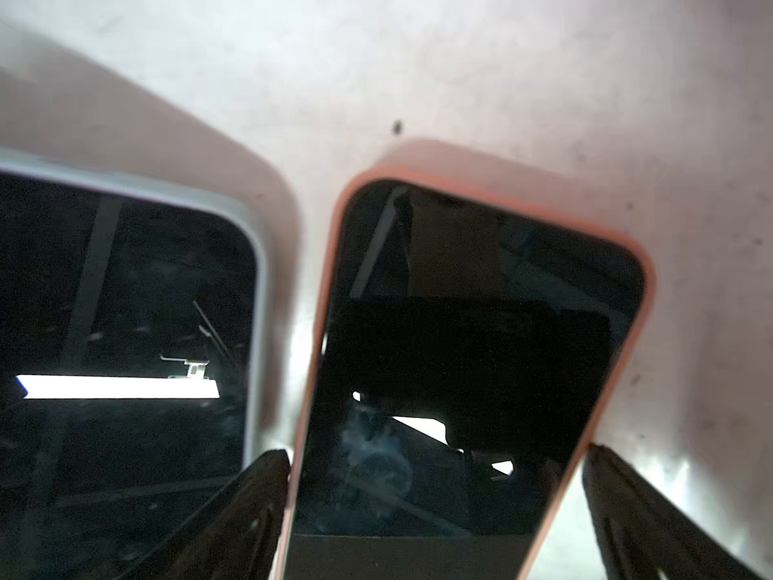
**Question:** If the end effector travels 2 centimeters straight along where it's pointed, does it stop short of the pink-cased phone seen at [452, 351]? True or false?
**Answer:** false

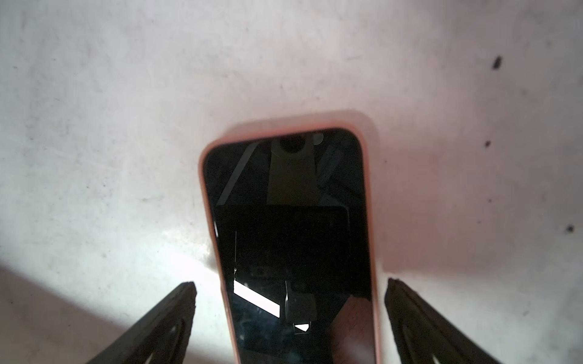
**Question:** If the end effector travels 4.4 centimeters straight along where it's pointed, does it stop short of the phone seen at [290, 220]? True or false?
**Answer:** false

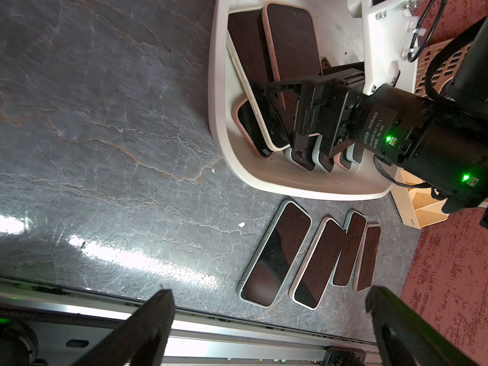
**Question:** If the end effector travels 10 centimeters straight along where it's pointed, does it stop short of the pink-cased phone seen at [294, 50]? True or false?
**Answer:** true

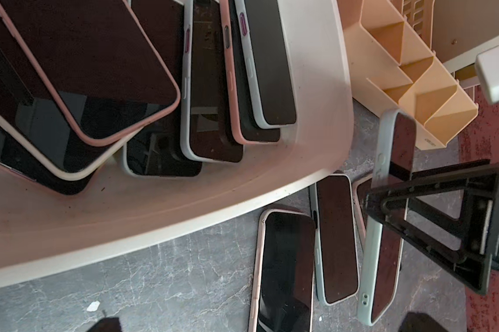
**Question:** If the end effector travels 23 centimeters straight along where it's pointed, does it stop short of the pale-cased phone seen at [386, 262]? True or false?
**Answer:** false

